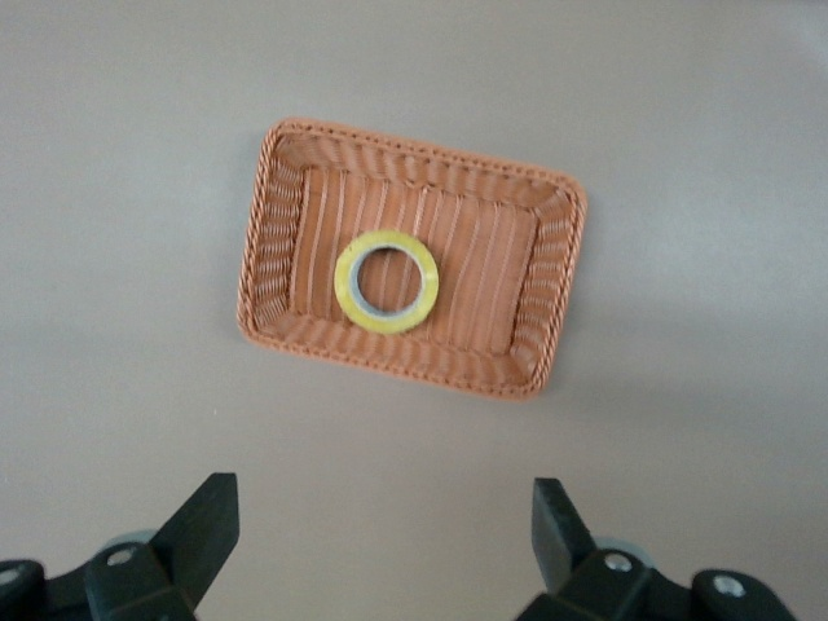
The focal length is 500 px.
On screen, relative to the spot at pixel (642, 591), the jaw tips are higher.
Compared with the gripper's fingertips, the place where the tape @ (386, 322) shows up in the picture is higher.
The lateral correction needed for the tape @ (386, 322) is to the left.
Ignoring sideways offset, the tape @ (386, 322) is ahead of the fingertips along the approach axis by 39.9 cm.
